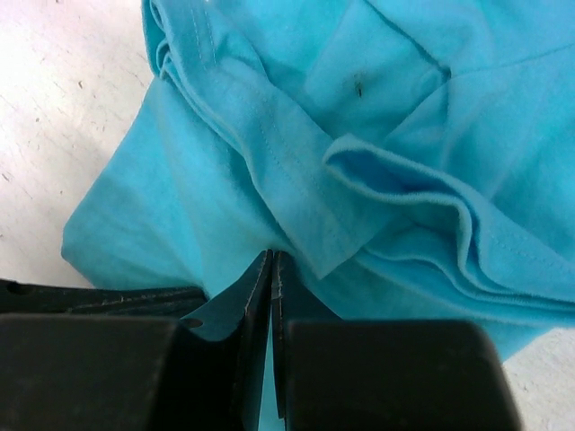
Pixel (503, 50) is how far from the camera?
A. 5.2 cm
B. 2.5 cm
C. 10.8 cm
C

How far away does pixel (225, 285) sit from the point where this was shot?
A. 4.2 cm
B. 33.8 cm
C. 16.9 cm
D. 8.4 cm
C

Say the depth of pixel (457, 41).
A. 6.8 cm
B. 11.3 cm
B

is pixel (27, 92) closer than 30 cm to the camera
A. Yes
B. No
A

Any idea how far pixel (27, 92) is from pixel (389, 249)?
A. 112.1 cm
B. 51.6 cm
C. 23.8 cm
C

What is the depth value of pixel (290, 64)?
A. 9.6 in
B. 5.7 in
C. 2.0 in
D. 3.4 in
B

